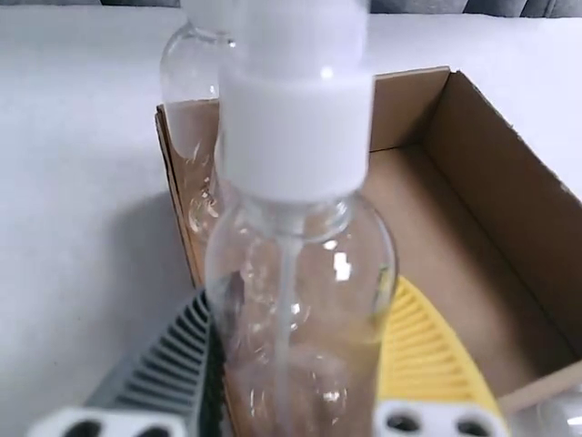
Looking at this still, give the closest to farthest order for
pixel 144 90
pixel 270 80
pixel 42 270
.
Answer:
pixel 270 80, pixel 42 270, pixel 144 90

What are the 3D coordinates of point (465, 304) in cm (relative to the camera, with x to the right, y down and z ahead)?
(8.7, 4.2, 20.6)

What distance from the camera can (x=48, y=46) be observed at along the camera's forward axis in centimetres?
32.0

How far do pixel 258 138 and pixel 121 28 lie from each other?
302 millimetres

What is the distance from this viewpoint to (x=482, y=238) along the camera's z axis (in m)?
0.233

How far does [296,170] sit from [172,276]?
4.84 inches

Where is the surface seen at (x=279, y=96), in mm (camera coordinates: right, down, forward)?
(-3, -30, 101)

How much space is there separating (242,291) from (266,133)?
49mm

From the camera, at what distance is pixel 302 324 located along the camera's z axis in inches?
4.81

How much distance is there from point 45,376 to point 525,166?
0.237 meters

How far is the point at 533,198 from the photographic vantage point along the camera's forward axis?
0.201 m

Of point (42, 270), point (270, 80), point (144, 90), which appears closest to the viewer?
point (270, 80)

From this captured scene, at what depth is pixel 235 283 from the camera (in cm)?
12.8

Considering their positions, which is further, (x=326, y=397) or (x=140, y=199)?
(x=140, y=199)

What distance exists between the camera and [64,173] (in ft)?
0.803

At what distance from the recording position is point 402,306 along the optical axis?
142 millimetres

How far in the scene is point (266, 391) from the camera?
13.3cm

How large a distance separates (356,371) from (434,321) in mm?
30

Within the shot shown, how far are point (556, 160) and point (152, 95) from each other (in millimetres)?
290

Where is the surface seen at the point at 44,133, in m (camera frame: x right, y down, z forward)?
(-0.159, -0.056, 0.265)

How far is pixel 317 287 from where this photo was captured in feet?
0.392

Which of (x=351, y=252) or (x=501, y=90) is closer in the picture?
(x=351, y=252)

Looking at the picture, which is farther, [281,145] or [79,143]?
[79,143]
